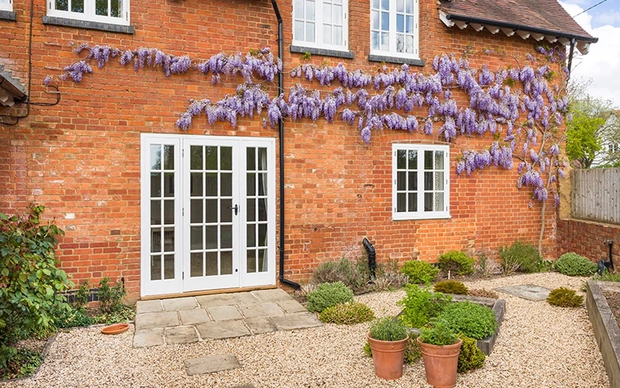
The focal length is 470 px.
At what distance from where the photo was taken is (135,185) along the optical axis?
6.60 meters

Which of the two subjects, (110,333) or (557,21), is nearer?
(110,333)

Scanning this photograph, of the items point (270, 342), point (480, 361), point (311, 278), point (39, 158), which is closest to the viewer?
point (480, 361)

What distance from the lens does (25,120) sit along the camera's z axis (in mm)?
6074

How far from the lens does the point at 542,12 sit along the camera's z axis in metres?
10.0

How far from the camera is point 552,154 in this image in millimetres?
9516

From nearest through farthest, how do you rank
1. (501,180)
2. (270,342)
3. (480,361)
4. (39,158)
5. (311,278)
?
(480,361), (270,342), (39,158), (311,278), (501,180)

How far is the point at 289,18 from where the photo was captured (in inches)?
297

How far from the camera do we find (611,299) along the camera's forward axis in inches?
228

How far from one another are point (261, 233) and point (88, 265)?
2.49 meters

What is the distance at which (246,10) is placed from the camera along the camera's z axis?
727 centimetres

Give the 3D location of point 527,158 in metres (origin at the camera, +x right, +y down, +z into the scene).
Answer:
(4.36, -0.71, 9.39)

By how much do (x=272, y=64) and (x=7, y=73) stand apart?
3.57 meters

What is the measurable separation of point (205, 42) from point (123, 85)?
1379mm

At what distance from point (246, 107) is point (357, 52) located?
229 centimetres

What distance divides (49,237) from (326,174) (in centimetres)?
423

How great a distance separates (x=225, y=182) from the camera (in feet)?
23.4

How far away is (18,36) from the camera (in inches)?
238

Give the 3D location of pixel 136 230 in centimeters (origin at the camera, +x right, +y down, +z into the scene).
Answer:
(-245, 51, 660)

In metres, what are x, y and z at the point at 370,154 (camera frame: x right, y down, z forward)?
(1.04, -0.69, 8.09)

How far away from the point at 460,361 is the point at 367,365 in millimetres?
839

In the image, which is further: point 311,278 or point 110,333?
point 311,278
